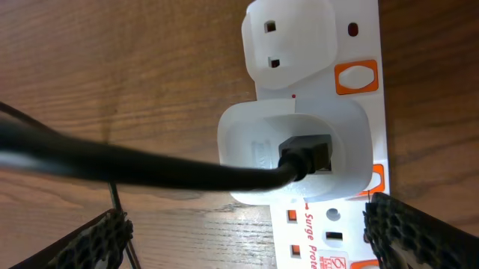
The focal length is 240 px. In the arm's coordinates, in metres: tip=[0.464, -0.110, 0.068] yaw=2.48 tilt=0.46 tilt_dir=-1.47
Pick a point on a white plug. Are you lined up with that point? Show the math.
White plug: at (288, 27)
Going straight down, the gripper lands at: (252, 201)
Gap right in the image ≈ 0.011 m
Gap up in the image ≈ 0.086 m
Image right, in the arm's axes = (cos(yaw), sin(yaw)) = (cos(2.48), sin(2.48)) = (-0.789, 0.614)
Image up, in the arm's axes = (-sin(yaw), cos(yaw)) = (-0.614, -0.789)
Move = gap right × image right + gap up × image up = 0.011 × (-0.789, 0.614) + 0.086 × (-0.614, -0.789) = (-0.061, -0.061) m
Target = tip + move = (0.464, -0.110) + (-0.061, -0.061) = (0.403, -0.171) m
Distance to move = √((-0.061)² + (-0.061)²) = 0.086 m
Lined up (within 0.02 m)? 0.086 ≥ 0.02, so no
